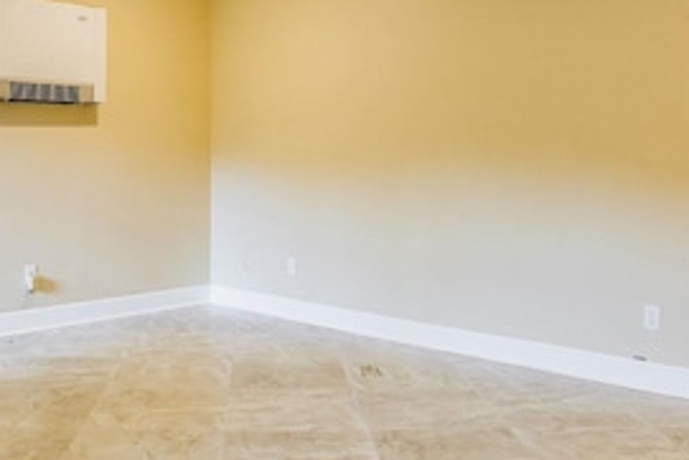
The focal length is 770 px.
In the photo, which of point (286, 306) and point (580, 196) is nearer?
point (580, 196)

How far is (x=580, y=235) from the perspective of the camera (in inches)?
173

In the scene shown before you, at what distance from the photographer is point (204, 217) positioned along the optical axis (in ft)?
20.1

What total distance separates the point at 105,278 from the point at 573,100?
337cm

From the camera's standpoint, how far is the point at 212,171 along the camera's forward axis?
6.16 m

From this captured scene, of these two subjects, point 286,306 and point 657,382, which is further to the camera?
point 286,306

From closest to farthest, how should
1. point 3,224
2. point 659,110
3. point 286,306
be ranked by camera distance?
point 659,110 → point 3,224 → point 286,306

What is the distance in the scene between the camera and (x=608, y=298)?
4.32 metres

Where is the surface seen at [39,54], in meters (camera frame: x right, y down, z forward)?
(-2.01, -1.15, 4.80)

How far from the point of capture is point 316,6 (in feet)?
17.8

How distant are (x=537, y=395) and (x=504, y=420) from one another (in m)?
0.45

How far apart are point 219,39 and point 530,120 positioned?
8.85ft

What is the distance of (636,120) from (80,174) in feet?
11.7

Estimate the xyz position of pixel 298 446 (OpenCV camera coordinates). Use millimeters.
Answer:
(-205, 889, 3268)

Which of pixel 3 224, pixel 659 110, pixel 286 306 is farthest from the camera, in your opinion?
pixel 286 306

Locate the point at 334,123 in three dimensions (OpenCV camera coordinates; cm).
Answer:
(-9, -76, 541)

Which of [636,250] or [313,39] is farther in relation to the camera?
[313,39]

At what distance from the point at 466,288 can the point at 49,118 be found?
9.79 feet

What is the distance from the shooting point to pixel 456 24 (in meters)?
4.76

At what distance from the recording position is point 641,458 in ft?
10.8

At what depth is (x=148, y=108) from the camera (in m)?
5.70

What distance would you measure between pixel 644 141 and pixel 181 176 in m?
3.35

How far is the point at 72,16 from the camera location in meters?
4.97
